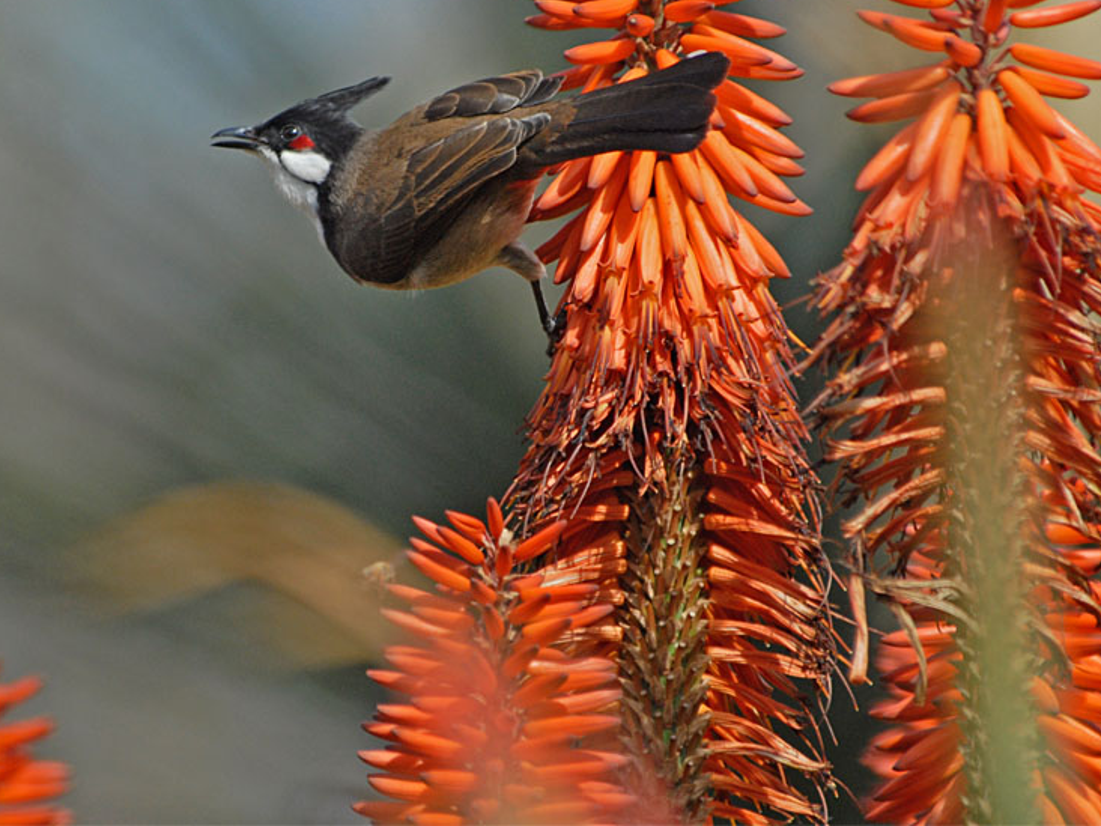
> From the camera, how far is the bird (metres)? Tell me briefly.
From the viewpoint of this photo, the bird is 0.768 m away.
